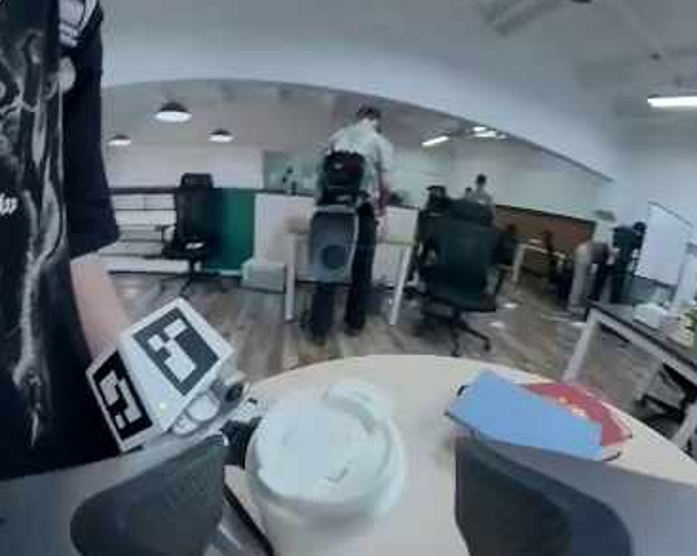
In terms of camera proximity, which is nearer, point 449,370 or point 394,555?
point 394,555

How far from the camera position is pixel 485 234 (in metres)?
2.361

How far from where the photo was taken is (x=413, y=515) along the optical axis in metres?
0.269

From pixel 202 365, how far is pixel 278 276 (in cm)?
283.1

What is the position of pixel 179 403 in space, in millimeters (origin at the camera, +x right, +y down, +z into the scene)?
(-108, 80, 157)

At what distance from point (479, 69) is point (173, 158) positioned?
13.673ft

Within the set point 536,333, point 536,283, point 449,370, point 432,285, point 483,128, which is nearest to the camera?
point 449,370

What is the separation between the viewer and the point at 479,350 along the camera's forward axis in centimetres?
226.2

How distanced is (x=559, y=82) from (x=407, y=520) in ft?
16.112

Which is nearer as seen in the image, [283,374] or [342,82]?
[283,374]

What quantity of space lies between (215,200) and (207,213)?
168mm

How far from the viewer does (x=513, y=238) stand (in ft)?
15.966

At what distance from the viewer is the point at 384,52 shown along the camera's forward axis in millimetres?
2722

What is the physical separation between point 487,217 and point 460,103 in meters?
1.647

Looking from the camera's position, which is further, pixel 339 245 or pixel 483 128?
pixel 483 128

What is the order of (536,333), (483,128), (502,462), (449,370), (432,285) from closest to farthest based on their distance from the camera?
1. (502,462)
2. (449,370)
3. (432,285)
4. (536,333)
5. (483,128)

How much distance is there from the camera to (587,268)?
3511 mm

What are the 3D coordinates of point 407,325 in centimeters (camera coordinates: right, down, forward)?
(54.4, 43.4, 259.3)

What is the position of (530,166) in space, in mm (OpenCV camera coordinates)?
(3192, -1995, 4469)

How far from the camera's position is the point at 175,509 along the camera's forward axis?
0.173 feet

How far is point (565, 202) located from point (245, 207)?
486.2cm

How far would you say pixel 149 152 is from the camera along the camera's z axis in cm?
346.4

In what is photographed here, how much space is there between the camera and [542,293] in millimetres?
4251
